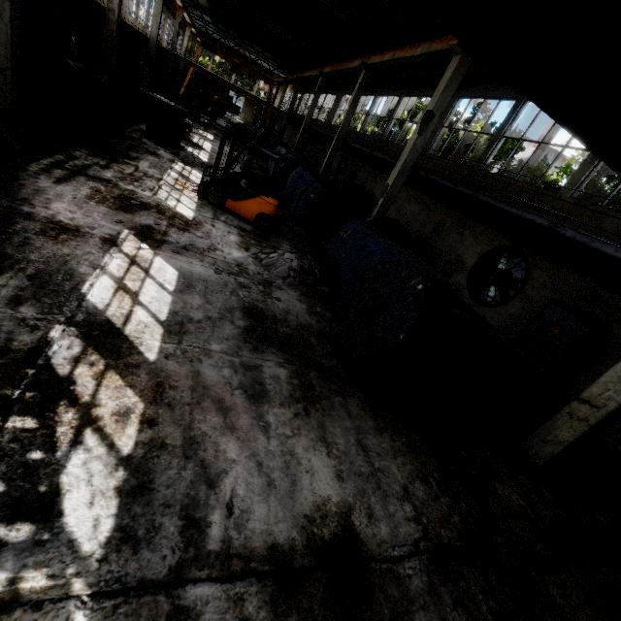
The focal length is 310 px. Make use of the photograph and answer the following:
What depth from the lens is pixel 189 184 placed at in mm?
11398

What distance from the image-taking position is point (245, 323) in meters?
5.78

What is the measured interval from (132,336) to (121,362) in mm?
531

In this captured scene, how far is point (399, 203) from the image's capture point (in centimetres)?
1683

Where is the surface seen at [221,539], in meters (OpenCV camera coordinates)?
(-0.81, 2.10, 2.85)

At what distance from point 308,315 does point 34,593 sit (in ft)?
18.3

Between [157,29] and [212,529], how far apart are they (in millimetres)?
30675

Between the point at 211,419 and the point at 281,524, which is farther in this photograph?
the point at 211,419

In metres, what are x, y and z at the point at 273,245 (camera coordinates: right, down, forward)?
(-1.20, -2.10, 9.94)

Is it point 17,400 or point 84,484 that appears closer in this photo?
point 84,484

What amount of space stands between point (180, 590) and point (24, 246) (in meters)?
5.37

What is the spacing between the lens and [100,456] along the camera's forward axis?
2.98m

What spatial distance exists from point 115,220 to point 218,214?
12.1ft

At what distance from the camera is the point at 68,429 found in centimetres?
305

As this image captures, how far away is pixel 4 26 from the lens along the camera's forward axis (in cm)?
788

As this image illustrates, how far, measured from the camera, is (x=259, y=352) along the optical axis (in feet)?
17.2

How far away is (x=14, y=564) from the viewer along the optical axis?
2.20 metres

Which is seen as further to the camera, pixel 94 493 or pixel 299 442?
pixel 299 442

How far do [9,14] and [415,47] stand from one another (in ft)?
45.1

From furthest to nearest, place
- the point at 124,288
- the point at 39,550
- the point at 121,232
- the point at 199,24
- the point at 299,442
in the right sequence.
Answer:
the point at 199,24 → the point at 121,232 → the point at 124,288 → the point at 299,442 → the point at 39,550

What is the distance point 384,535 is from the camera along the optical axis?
355cm

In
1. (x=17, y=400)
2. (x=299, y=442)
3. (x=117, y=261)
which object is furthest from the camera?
(x=117, y=261)

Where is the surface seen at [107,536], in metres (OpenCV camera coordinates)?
(-1.66, 1.84, 2.53)
